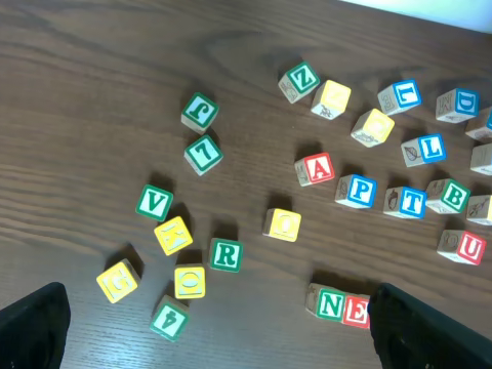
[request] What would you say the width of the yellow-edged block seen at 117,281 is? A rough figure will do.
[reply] 34 millimeters
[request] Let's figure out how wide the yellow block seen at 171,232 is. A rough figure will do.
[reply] 30 millimeters
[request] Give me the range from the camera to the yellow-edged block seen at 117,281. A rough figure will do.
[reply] 324 millimeters
